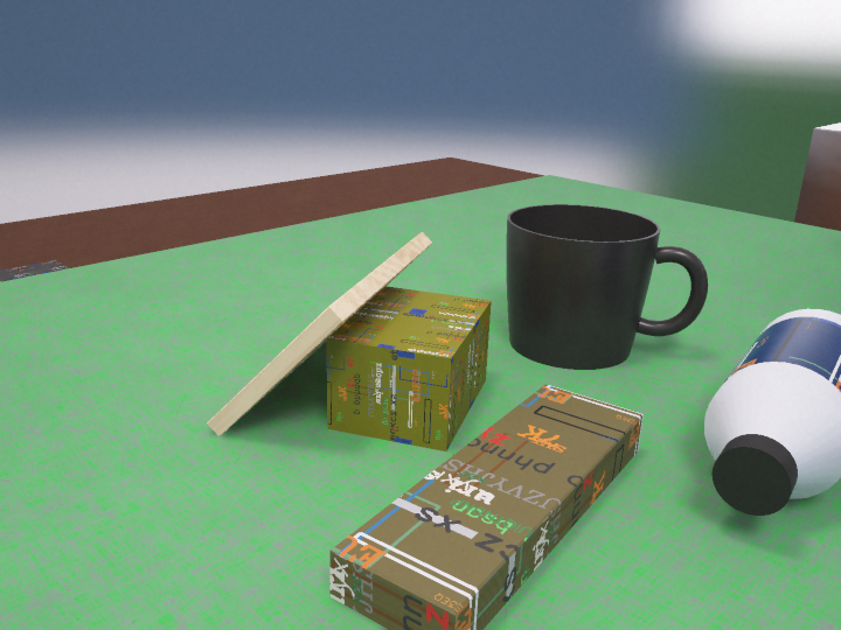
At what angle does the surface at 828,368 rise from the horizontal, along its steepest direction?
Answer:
25°
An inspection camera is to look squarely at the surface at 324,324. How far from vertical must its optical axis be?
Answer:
90°
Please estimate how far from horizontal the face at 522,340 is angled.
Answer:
82°
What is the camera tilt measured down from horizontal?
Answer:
21°
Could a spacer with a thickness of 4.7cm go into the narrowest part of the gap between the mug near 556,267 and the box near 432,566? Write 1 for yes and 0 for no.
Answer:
1
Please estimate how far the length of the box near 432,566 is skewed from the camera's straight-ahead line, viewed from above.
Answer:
34°
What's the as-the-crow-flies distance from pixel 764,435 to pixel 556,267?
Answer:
16.7cm
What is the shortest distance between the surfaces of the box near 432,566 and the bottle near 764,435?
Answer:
2.9cm
